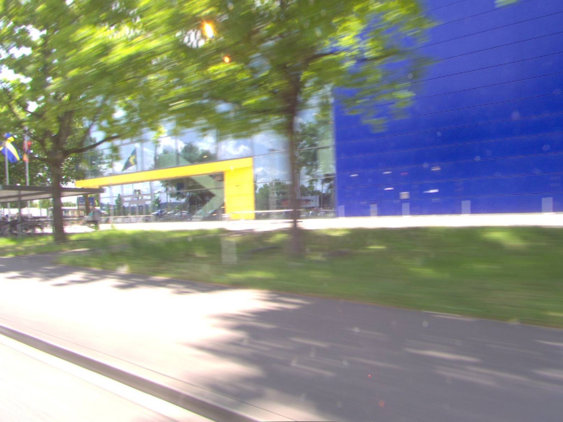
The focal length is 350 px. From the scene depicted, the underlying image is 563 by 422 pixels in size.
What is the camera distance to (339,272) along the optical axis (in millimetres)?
7184

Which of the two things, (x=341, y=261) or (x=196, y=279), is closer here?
(x=196, y=279)

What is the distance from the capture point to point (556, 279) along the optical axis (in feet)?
18.3

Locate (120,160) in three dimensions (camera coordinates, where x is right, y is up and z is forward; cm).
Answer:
(-734, 221, 1613)

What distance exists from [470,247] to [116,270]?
29.5 ft

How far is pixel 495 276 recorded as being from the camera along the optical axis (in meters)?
6.00

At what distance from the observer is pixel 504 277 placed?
597cm

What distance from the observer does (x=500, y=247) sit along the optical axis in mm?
8292

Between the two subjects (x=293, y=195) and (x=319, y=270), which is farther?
(x=293, y=195)

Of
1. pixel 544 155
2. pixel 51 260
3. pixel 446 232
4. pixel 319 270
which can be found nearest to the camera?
pixel 319 270

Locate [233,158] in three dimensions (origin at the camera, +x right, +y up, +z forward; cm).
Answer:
(-416, 438, 3022)

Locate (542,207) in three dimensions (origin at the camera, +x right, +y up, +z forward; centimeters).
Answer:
(1440, 19, 1848)

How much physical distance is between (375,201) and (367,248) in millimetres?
14413

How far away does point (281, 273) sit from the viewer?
705cm

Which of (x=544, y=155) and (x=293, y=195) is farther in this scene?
(x=544, y=155)

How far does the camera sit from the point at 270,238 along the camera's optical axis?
1246 centimetres

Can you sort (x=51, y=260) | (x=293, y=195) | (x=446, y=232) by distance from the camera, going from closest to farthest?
(x=293, y=195) → (x=446, y=232) → (x=51, y=260)

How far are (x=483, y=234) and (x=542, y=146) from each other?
13199 millimetres

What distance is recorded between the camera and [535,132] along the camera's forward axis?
18.7m

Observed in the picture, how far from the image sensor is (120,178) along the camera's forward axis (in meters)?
38.7

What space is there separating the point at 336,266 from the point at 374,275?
4.41ft

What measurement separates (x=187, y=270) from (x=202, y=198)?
48883mm

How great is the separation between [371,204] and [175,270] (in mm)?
18154
